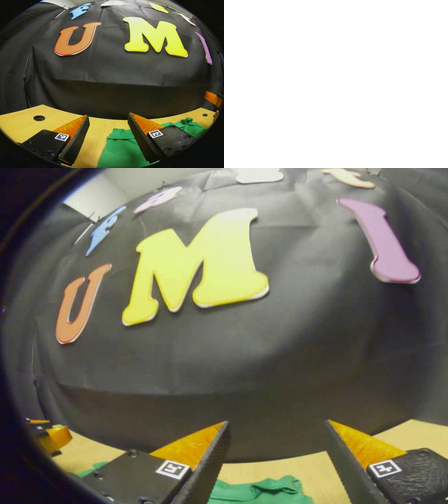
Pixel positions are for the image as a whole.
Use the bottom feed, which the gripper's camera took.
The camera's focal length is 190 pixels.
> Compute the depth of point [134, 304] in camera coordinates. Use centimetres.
Maybe 39.8 cm.
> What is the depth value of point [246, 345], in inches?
Looks like 11.9 in.
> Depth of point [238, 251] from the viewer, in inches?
I'd estimate 14.2 in.
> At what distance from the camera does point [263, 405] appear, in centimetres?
That's 28.1 cm.
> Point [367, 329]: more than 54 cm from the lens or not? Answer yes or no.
No
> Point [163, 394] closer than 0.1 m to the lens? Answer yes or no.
No
